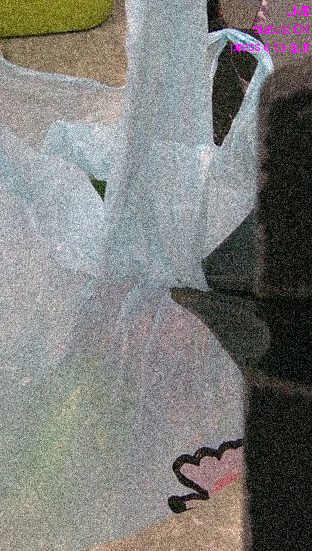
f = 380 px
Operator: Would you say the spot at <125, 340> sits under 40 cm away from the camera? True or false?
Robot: true
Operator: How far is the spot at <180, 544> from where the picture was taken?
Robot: 25.5 cm
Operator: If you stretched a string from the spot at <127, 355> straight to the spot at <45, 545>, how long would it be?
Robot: 13.2 cm
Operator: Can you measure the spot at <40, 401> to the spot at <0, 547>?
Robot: 9.2 cm
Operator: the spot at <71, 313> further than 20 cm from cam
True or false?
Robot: true
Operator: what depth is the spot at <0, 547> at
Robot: 24.1 cm
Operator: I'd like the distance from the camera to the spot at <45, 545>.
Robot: 24.5 cm
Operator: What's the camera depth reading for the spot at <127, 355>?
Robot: 27.5 cm
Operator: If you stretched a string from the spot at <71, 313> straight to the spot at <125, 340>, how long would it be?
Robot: 4.4 cm
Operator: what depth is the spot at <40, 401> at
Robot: 27.4 cm
